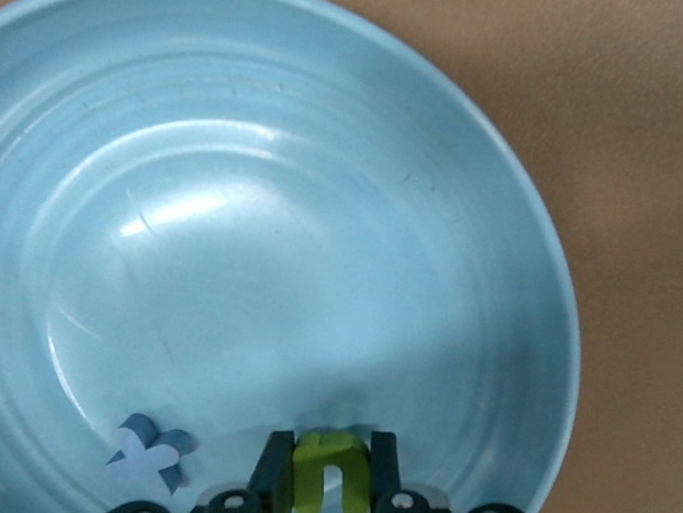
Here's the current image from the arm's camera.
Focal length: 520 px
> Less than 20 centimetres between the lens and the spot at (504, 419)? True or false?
true
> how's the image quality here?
a bit soft and grainy, with some glare
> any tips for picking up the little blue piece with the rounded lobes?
grip it gently by its sides
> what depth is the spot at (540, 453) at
13.5 centimetres
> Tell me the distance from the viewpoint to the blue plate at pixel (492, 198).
12.8 centimetres
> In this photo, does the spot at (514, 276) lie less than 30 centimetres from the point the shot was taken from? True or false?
true
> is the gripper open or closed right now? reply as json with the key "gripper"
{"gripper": "closed"}
